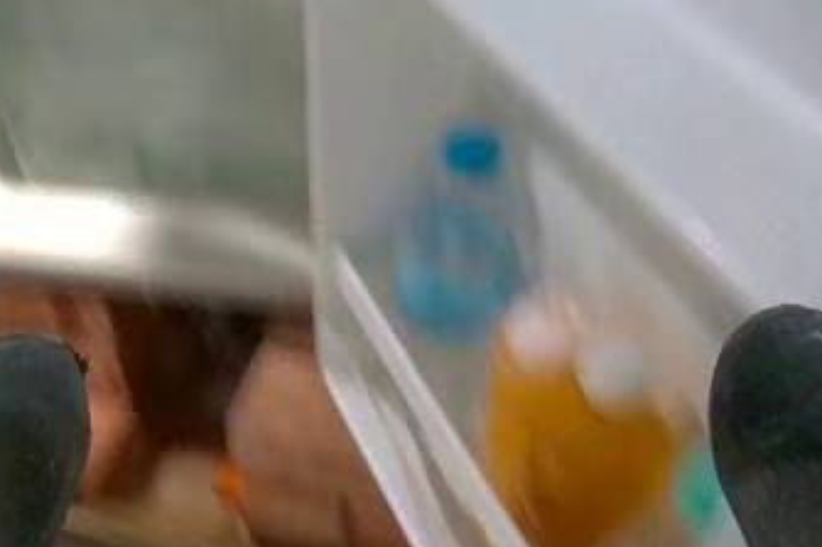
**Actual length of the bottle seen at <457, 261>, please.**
11.7 centimeters, roughly.

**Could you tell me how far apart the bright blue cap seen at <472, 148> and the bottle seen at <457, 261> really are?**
~6.4 centimeters

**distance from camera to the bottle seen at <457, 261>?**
It's roughly 52.6 centimeters from the lens.

